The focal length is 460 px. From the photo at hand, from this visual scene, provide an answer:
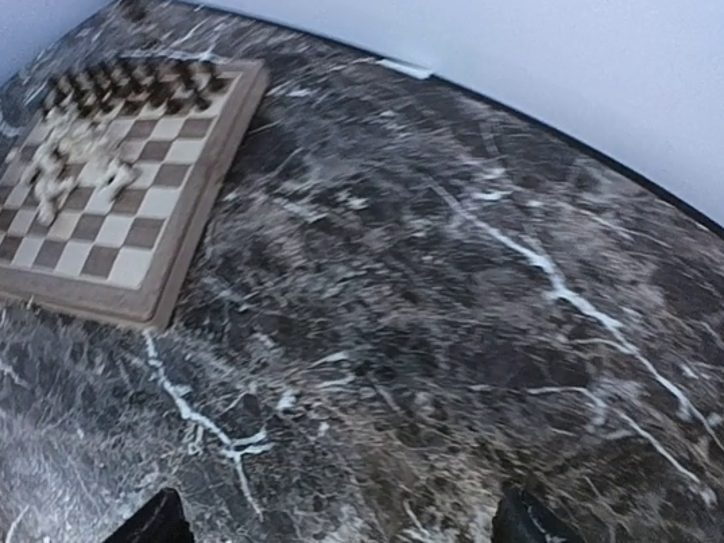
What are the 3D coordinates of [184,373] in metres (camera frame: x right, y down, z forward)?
(-0.125, 0.072, 0.302)

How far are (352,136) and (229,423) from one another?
0.866ft

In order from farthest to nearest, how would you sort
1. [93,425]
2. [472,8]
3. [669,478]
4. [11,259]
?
[472,8] → [11,259] → [93,425] → [669,478]

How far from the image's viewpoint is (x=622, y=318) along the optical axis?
30.3 cm

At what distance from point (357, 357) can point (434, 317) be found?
60mm

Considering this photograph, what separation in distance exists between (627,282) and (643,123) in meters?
0.15

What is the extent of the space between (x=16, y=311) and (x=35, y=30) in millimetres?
593

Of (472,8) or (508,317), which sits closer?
(508,317)

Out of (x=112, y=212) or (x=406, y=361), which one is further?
(x=112, y=212)

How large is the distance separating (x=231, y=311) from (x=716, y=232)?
1.407 feet

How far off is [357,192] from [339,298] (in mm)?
96

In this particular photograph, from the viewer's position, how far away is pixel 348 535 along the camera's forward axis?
9.65 inches

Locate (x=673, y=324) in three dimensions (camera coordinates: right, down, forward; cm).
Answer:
(23.7, 3.8, 29.6)

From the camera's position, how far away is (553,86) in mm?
389

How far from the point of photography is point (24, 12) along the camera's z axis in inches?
22.01

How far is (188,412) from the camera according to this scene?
0.945 feet

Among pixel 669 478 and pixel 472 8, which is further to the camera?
pixel 472 8

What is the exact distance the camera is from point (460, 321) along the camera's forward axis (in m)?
0.31

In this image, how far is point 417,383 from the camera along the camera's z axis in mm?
291

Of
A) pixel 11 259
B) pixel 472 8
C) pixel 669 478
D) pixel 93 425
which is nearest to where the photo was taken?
pixel 669 478

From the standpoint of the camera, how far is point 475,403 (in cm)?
28.2

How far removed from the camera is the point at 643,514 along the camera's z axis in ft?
0.77

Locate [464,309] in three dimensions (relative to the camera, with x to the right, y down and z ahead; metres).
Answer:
(0.071, 0.026, 0.315)
